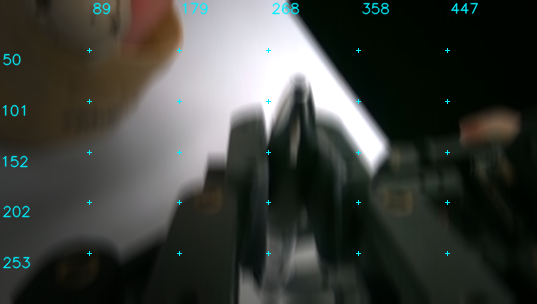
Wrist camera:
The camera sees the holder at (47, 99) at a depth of 14.9cm.
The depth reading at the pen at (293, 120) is 9.0cm.
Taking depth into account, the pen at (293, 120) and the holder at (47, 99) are 11.6cm apart.
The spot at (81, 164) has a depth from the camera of 19.3cm.
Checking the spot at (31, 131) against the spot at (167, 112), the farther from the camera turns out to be the spot at (167, 112).
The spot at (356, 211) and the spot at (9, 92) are 15.0cm apart.
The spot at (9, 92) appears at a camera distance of 14.8cm.
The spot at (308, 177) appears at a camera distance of 9.8cm.
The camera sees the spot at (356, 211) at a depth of 8.1cm.
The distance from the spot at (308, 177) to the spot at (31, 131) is 13.6cm.
